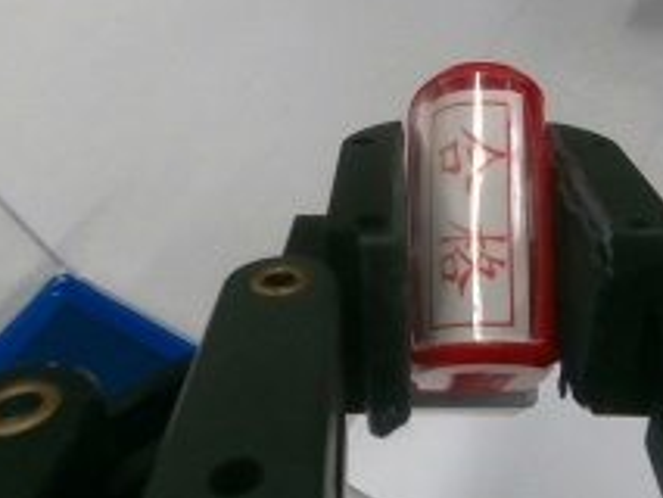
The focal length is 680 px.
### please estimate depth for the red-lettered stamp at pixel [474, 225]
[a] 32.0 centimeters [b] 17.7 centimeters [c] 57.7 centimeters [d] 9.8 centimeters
[d] 9.8 centimeters

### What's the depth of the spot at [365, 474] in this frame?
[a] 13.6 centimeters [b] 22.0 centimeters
[b] 22.0 centimeters

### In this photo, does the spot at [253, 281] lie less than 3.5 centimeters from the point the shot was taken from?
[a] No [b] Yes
[a] No

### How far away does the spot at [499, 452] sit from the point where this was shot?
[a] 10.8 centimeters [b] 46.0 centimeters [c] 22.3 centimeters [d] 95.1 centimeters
[c] 22.3 centimeters

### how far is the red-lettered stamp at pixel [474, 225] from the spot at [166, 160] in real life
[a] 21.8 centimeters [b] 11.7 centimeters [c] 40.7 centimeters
[a] 21.8 centimeters

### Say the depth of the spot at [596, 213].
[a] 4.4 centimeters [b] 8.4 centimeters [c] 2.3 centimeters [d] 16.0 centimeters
[b] 8.4 centimeters

